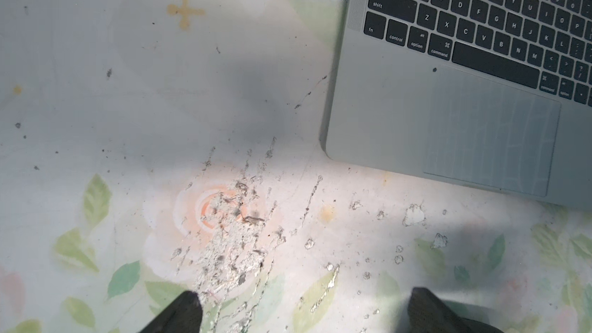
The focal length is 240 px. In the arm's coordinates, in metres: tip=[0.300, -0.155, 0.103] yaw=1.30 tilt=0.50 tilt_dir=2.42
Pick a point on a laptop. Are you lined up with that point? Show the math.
Laptop: at (492, 28)
Where the gripper would land: (278, 225)
Error right in the picture ~ 0.183 m
Error up in the picture ~ 0.151 m
Picture right, in the arm's axes = (cos(yaw), sin(yaw)) = (cos(1.30), sin(1.30)) = (0.267, 0.964)
Picture up, in the arm's axes = (-sin(yaw), cos(yaw)) = (-0.964, 0.267)
Move = error right * picture right + error up * picture up = 0.183 * (0.267, 0.964) + 0.151 * (-0.964, 0.267) = (-0.097, 0.217) m
Goal = tip + move = (0.300, -0.155) + (-0.097, 0.217) = (0.203, 0.062) m
Distance to move = sqrt((-0.097)**2 + 0.217**2) = 0.238 m
Lined up (within 0.02 m)? 0.238 >= 0.02, so no
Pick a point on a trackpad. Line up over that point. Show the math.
Trackpad: at (492, 124)
Where the gripper would land: (278, 225)
Error right in the picture ~ 0.187 m
Error up in the picture ~ 0.074 m
Picture right, in the arm's axes = (cos(yaw), sin(yaw)) = (cos(1.30), sin(1.30)) = (0.267, 0.964)
Picture up, in the arm's axes = (-sin(yaw), cos(yaw)) = (-0.964, 0.267)
Move = error right * picture right + error up * picture up = 0.187 * (0.267, 0.964) + 0.074 * (-0.964, 0.267) = (-0.021, 0.200) m
Goal = tip + move = (0.300, -0.155) + (-0.021, 0.200) = (0.279, 0.045) m
Distance to move = sqrt((-0.021)**2 + 0.200**2) = 0.201 m
Lined up to begin with (within 0.02 m)? 0.201 >= 0.02, so no
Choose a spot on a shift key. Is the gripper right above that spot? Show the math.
Shift key: at (392, 4)
Where the gripper would land: (278, 225)
Error right in the picture ~ 0.089 m
Error up in the picture ~ 0.160 m
Picture right, in the arm's axes = (cos(yaw), sin(yaw)) = (cos(1.30), sin(1.30)) = (0.267, 0.964)
Picture up, in the arm's axes = (-sin(yaw), cos(yaw)) = (-0.964, 0.267)
Move = error right * picture right + error up * picture up = 0.089 * (0.267, 0.964) + 0.160 * (-0.964, 0.267) = (-0.130, 0.129) m
Goal = tip + move = (0.300, -0.155) + (-0.130, 0.129) = (0.170, -0.026) m
Distance to move = sqrt((-0.130)**2 + 0.129**2) = 0.183 m
Lined up (within 0.02 m)? 0.183 >= 0.02, so no
